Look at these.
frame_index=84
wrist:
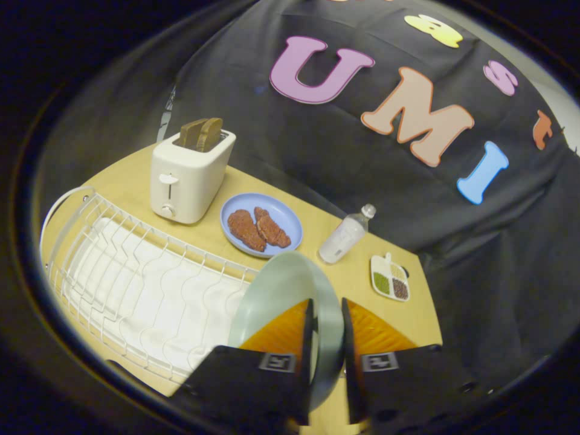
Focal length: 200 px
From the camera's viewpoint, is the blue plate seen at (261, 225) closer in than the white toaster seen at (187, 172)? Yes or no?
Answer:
No
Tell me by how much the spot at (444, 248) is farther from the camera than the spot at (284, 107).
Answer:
Approximately 129 millimetres
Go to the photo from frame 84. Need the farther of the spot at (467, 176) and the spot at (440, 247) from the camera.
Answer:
The spot at (440, 247)
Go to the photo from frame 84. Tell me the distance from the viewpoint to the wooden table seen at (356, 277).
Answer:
Approximately 478 millimetres
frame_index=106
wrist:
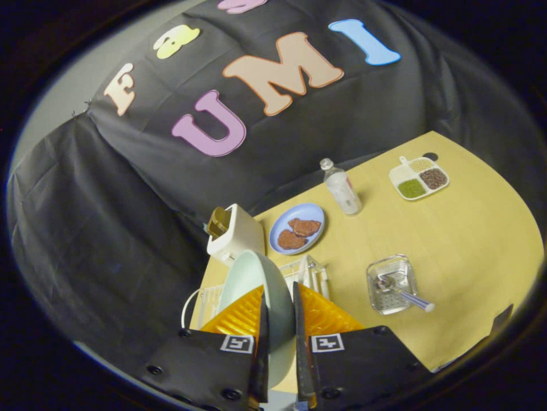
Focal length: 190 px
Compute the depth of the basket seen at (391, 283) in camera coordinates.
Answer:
Approximately 283 millimetres
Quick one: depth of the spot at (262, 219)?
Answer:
Approximately 774 millimetres
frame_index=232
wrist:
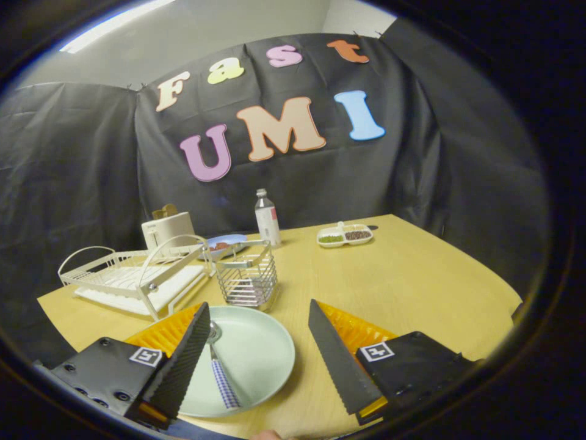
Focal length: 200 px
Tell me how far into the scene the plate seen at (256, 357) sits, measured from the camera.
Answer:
Approximately 168 millimetres
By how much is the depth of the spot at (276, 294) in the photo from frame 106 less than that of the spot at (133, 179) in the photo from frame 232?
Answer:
717 millimetres
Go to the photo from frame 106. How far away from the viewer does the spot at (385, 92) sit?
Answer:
Approximately 462 millimetres
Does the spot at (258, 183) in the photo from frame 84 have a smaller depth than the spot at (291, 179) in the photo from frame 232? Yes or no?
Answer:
Yes
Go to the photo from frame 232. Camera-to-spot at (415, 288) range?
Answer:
Approximately 265 millimetres
